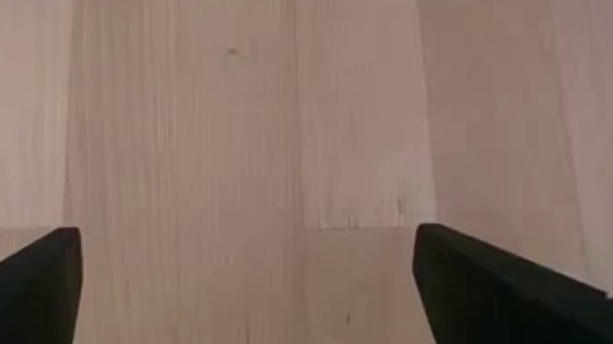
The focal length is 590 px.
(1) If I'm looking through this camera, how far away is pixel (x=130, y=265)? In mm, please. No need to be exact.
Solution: Estimated at 217 mm.
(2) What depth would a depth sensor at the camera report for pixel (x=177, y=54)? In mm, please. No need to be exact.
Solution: That's 233 mm.
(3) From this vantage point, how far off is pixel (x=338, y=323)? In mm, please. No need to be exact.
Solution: I'd estimate 214 mm.
